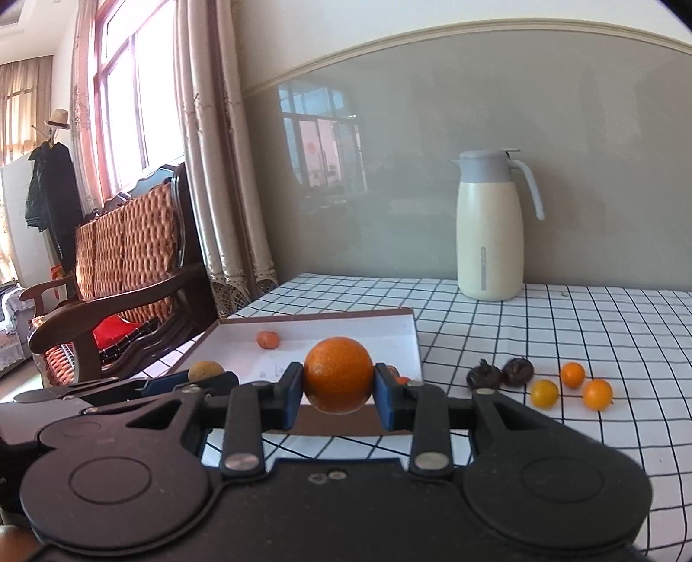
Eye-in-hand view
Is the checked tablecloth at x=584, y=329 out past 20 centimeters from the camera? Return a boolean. True
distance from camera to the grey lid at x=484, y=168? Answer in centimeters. Roughly 47.0 centimeters.
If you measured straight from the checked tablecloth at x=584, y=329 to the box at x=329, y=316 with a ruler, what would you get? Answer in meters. Looks like 0.408 meters.
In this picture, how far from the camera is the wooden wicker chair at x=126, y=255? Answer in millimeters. About 1106 millimeters from the camera.
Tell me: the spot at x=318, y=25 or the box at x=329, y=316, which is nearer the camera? The box at x=329, y=316 is closer.
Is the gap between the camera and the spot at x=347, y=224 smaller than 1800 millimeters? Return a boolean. True
